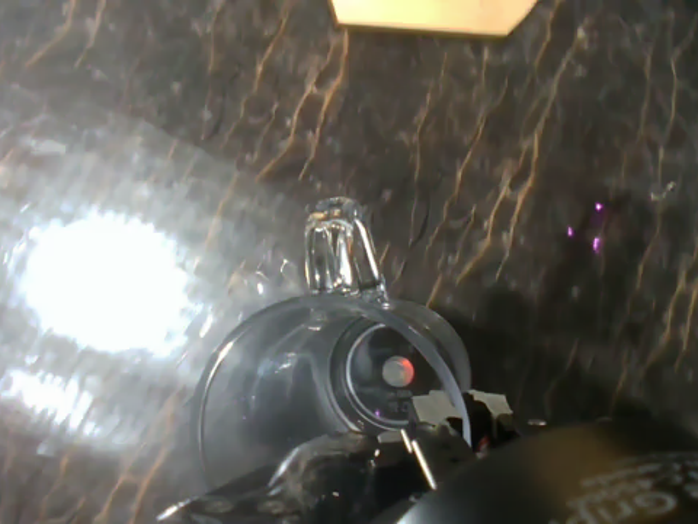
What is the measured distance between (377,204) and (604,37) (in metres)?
0.21

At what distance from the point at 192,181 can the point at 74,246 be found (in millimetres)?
82

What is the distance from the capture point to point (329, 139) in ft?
1.44

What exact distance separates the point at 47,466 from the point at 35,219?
15.0cm

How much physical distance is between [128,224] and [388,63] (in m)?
0.20

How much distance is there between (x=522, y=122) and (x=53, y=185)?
0.31 metres

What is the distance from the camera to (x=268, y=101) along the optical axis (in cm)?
42.9

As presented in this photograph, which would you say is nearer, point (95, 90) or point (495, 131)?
point (95, 90)

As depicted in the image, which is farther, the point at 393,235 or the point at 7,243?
the point at 393,235

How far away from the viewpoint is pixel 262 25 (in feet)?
1.40

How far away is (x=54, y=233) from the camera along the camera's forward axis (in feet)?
1.32

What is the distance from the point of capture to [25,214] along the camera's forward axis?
1.305 feet

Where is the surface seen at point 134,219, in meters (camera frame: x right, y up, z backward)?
(-0.134, 0.027, -0.411)

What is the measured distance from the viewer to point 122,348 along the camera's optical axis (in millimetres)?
409

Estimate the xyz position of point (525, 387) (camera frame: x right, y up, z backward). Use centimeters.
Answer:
(12.5, -8.9, -46.8)

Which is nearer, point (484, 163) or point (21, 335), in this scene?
point (21, 335)

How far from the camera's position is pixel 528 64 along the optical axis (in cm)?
46.8

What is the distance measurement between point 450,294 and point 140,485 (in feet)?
0.78

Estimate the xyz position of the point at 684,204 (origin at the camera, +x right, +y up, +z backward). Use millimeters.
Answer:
(249, 43, -494)

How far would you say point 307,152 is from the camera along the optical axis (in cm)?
43.5

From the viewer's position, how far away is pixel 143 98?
0.41 meters

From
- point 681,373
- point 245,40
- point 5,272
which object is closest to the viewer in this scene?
point 5,272

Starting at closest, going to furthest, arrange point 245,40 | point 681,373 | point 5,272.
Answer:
point 5,272, point 245,40, point 681,373
